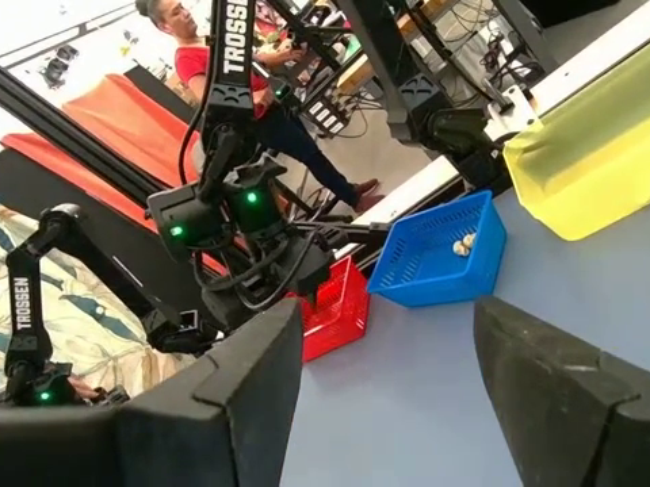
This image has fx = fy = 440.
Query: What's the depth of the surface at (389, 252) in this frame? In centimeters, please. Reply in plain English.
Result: From the lens, the surface at (389, 252) is about 56.0 cm away.
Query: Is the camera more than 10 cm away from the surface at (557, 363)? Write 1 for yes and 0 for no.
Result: 0
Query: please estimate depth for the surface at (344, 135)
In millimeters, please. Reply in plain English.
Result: The range from the camera to the surface at (344, 135) is 3253 mm.
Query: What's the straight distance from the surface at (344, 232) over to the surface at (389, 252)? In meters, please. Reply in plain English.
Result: The distance of the surface at (344, 232) from the surface at (389, 252) is about 0.094 m.
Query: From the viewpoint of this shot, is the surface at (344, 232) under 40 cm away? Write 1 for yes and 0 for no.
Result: 0
